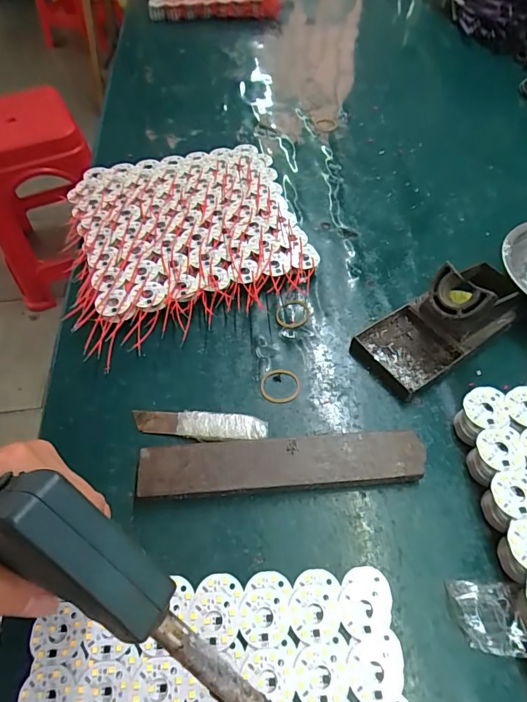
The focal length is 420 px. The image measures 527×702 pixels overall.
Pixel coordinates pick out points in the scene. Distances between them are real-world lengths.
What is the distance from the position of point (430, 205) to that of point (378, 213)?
0.203 ft

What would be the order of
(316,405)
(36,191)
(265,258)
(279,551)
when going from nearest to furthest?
1. (279,551)
2. (316,405)
3. (265,258)
4. (36,191)

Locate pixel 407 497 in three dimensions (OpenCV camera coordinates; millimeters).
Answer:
(103, 106, 302)

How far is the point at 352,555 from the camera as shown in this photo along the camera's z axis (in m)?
0.28

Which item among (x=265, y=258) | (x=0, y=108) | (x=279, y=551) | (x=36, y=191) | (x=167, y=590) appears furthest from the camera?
(x=36, y=191)

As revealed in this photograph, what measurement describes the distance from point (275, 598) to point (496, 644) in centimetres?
13.0

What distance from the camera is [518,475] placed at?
28.4 centimetres

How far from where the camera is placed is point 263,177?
487 mm

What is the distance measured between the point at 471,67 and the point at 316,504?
780 mm

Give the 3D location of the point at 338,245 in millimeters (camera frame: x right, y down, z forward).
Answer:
(79, -111, 443)

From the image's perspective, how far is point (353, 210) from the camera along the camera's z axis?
18.81 inches

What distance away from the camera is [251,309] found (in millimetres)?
389

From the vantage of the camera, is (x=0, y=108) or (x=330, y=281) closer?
(x=330, y=281)

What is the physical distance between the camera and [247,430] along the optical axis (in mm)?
318

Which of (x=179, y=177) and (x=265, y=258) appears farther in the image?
(x=179, y=177)

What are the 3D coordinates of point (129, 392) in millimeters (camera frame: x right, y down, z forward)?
(-109, 34, 343)

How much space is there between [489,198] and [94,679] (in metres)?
0.57

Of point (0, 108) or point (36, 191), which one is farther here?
point (36, 191)

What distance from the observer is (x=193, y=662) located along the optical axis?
7.64 inches

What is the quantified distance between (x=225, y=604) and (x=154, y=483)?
8.8 cm

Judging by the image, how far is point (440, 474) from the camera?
1.015 feet

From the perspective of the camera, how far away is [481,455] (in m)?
0.29

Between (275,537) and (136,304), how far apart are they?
226 mm
